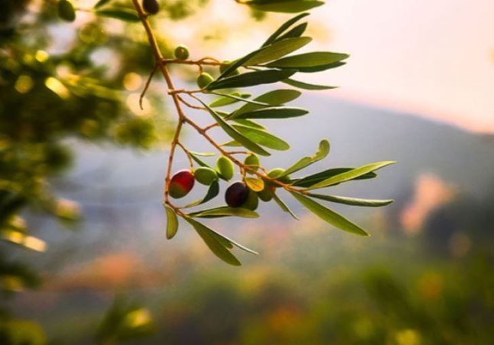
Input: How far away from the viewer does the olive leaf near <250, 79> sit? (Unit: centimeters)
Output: roughly 47.1 cm
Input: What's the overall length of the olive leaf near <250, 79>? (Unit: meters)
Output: roughly 0.055 m
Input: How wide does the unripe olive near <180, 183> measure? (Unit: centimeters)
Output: roughly 1.4 cm
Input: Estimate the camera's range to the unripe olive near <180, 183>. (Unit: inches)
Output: roughly 19.5 in
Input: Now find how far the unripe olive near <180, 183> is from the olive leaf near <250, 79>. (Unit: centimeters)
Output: roughly 8.1 cm
